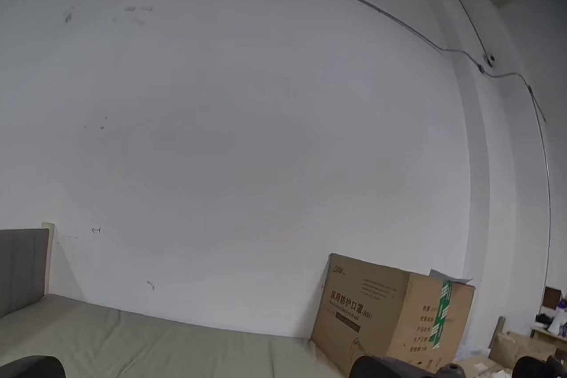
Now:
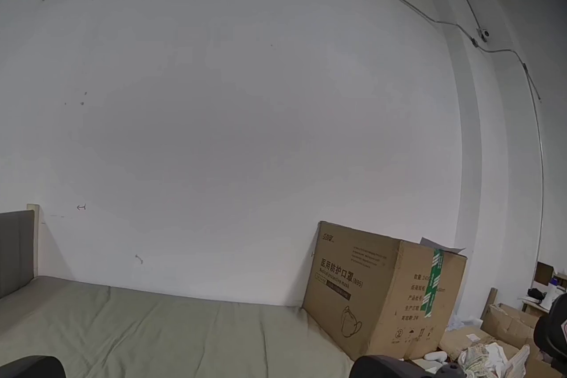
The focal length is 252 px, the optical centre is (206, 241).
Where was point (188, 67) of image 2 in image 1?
[207, 98]
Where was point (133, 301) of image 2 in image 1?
[143, 326]
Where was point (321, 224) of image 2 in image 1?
[332, 256]
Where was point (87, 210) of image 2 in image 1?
[102, 233]
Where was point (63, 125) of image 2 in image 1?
[82, 147]
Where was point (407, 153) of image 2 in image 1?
[417, 186]
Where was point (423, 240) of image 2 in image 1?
[432, 272]
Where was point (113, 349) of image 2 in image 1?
[123, 373]
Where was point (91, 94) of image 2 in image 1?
[111, 119]
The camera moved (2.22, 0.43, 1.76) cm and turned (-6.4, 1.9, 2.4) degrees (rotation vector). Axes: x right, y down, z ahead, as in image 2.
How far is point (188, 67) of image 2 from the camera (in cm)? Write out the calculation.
Same point in image 1: (207, 98)
Lens distortion: too large to triangulate
Depth ~ 109.9 cm
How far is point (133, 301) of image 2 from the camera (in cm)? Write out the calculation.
Same point in image 1: (143, 326)
Lens distortion: small
Without the rotation = (143, 326) rotated by (6.4, -1.9, -2.4) degrees = (139, 299)
Parallax in x = 139 - 133 = 6 px, too small to triangulate
Depth ~ 111.0 cm
